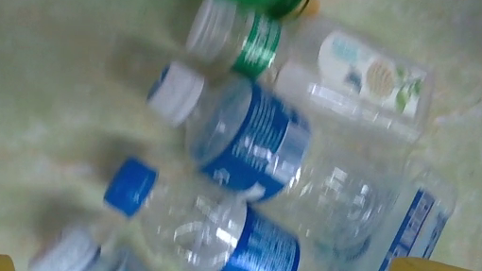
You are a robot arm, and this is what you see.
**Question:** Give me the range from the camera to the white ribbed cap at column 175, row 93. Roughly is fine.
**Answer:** Around 198 millimeters.

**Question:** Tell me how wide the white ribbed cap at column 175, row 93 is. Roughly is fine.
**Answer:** Probably around 24 millimeters.

